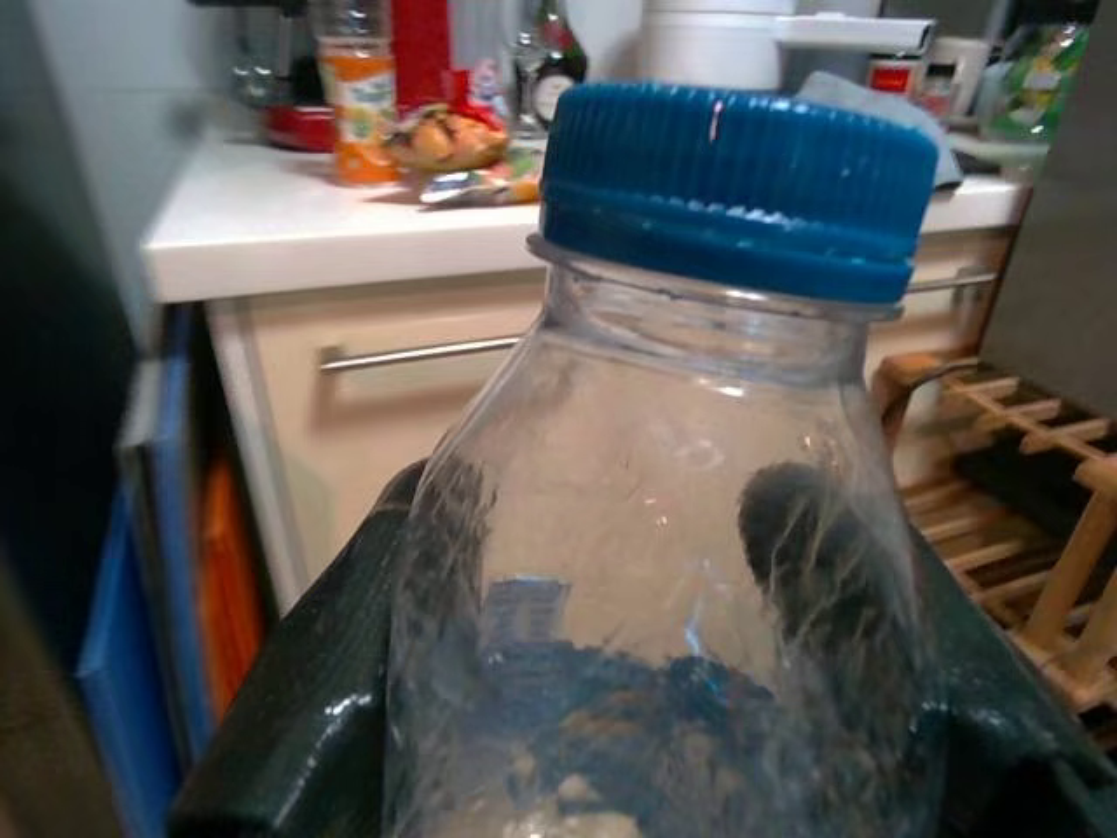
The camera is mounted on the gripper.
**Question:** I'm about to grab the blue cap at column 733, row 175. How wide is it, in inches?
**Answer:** ~0.6in.

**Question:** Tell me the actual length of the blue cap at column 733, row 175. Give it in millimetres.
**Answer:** ~35mm.

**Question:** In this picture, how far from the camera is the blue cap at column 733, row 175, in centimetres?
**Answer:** ~5.9cm.

